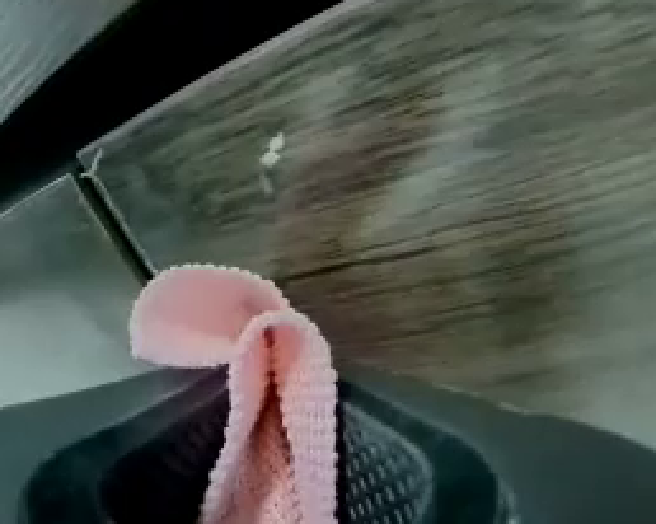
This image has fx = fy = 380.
With the surface at (540, 151) as zero, what's the depth of the surface at (425, 303)? Answer in a sentence. The surface at (425, 303) sits deeper in the scene than the surface at (540, 151), by 3.4 cm.
How far off is the surface at (619, 118) from whoever took this picture? Tell me briefly. The surface at (619, 118) sits 7.3 cm from the camera.
Compute the depth of the surface at (504, 113) in camera coordinates. Answer in a sentence. The surface at (504, 113) lies at roughly 7.8 cm from the camera.
Straight-line distance, the surface at (484, 354) to the surface at (611, 64)? Answer in a sentence. The segment joining the surface at (484, 354) and the surface at (611, 64) has a length of 8.9 cm.
Out of the surface at (611, 64) and the surface at (484, 354), which is closer in? Answer in a sentence. Checking the surface at (611, 64) against the surface at (484, 354), the one with less depth is the surface at (611, 64).
How far are the surface at (504, 113) and the surface at (537, 26) from each other? Answer in a sentence. The actual distance between the surface at (504, 113) and the surface at (537, 26) is close to 2.0 cm.
